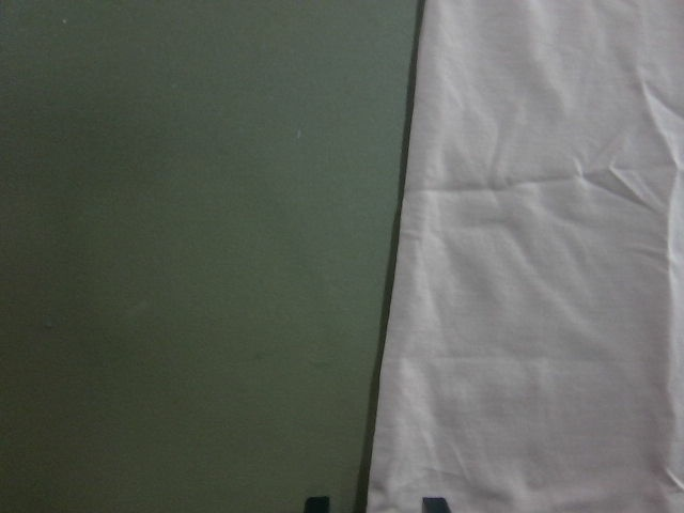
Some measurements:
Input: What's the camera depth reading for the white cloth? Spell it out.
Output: one hundred seventy-six millimetres
